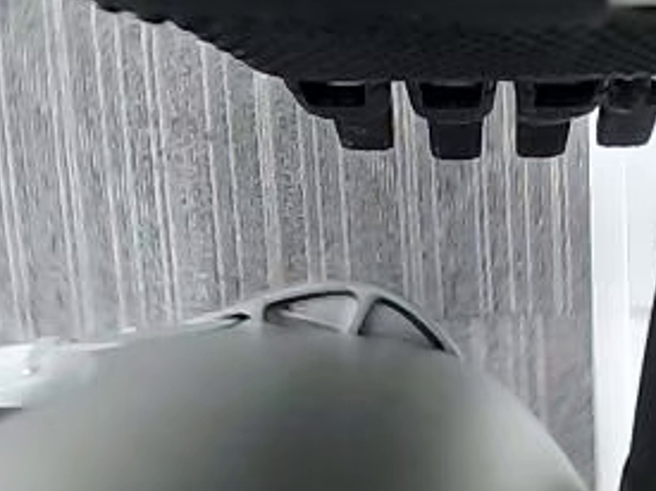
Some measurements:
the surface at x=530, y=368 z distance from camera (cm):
59.6
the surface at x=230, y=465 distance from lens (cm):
7.9
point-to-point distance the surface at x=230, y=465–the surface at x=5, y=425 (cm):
3.0
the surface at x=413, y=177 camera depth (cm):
59.5
